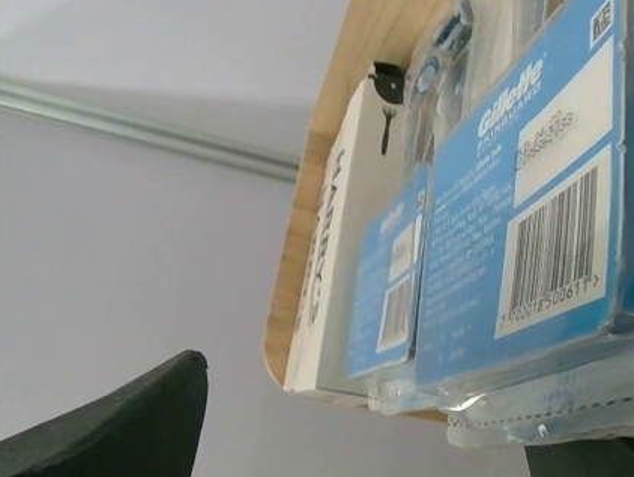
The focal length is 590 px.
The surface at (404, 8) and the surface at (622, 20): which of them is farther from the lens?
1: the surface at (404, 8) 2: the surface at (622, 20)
1
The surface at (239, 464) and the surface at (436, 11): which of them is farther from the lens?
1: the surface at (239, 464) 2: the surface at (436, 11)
1
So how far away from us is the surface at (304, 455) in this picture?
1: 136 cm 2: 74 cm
2
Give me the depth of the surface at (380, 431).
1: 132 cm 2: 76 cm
2
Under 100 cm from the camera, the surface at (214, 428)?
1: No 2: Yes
2
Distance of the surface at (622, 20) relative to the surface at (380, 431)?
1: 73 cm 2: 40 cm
1
